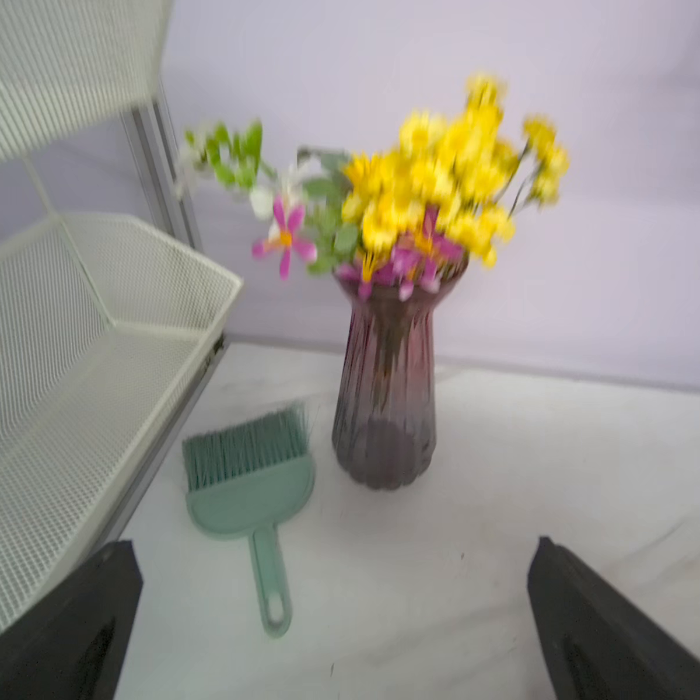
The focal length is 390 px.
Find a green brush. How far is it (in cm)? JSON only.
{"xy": [251, 468], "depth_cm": 39.1}
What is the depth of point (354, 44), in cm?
34.6
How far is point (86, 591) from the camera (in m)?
0.076
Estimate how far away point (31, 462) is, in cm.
26.4
